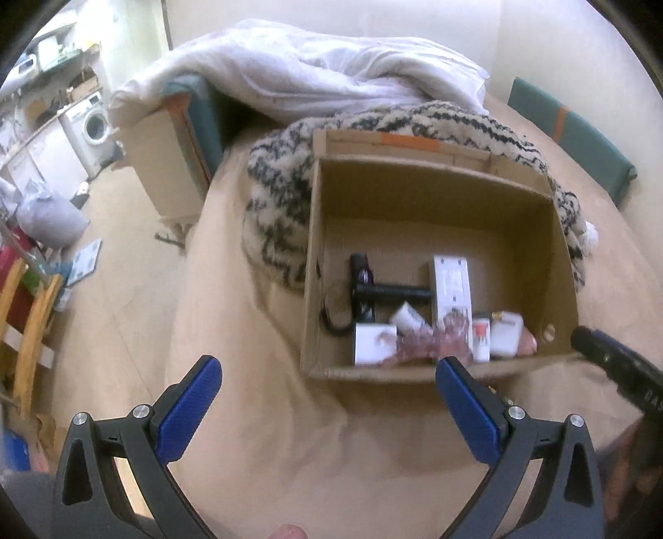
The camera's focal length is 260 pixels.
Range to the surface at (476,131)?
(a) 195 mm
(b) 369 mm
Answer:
(b) 369 mm
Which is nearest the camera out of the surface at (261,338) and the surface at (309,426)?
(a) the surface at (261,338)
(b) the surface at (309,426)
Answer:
(b) the surface at (309,426)
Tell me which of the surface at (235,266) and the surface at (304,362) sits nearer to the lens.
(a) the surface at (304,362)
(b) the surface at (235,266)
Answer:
(a) the surface at (304,362)
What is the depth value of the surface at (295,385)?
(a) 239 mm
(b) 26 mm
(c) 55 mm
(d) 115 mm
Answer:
(a) 239 mm
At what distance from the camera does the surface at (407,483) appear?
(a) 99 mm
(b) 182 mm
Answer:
(b) 182 mm
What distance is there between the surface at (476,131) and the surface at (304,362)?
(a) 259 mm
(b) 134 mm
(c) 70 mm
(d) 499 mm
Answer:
(d) 499 mm
